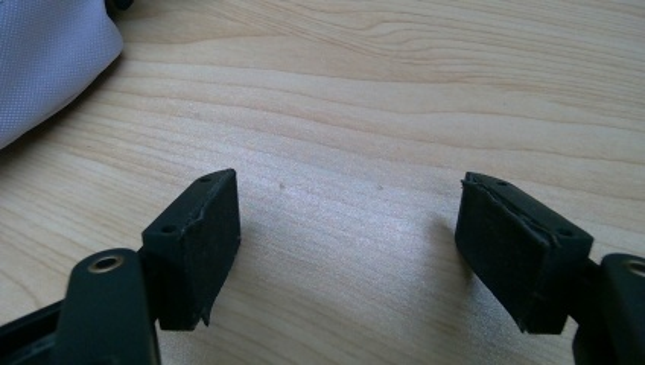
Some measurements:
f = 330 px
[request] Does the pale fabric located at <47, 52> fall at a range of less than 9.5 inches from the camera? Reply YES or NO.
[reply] YES
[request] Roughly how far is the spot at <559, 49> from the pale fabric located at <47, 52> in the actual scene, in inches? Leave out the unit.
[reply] 8.0
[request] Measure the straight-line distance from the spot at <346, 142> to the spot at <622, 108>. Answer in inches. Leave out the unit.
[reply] 4.4
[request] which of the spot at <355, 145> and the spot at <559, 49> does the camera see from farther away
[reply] spot at <559, 49>
